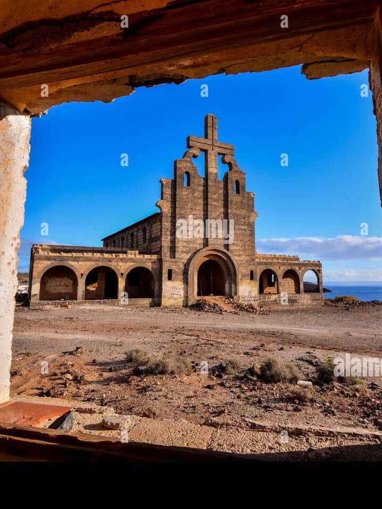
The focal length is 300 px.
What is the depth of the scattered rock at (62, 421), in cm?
223.4
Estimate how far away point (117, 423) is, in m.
2.551
